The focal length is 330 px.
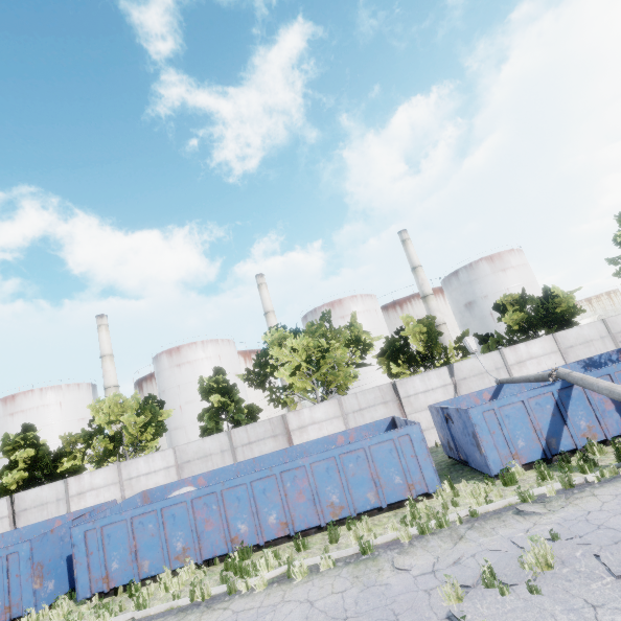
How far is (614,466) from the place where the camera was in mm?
8417

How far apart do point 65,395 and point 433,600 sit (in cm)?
6120

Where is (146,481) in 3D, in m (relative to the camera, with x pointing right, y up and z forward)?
(-8.59, -9.05, 17.35)

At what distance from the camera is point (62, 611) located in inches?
379

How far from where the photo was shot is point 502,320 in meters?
21.4

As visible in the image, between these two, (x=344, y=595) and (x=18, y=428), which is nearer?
(x=344, y=595)

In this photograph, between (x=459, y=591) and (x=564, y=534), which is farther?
(x=564, y=534)

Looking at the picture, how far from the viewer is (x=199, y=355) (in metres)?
49.5

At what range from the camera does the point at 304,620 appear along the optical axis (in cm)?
627

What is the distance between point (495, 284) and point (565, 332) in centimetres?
3478

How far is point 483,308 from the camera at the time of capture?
165 ft

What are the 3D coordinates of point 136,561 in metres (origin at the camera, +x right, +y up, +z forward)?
(-5.41, -7.86, 10.18)

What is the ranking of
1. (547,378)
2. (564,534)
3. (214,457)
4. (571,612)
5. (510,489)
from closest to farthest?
(571,612) < (564,534) < (510,489) < (547,378) < (214,457)

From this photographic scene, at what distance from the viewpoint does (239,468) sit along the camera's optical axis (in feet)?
48.3

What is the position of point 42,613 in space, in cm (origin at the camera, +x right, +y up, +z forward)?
(-824, -934, 1004)

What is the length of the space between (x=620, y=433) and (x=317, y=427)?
12.1 m

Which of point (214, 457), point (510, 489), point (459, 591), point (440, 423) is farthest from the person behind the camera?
point (214, 457)

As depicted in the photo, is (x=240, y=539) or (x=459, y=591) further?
(x=240, y=539)

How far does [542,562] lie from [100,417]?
22.8 meters

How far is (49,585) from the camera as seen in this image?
34.8ft

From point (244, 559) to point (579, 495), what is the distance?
9253 mm

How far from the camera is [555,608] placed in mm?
4819

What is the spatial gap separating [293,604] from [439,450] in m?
11.4
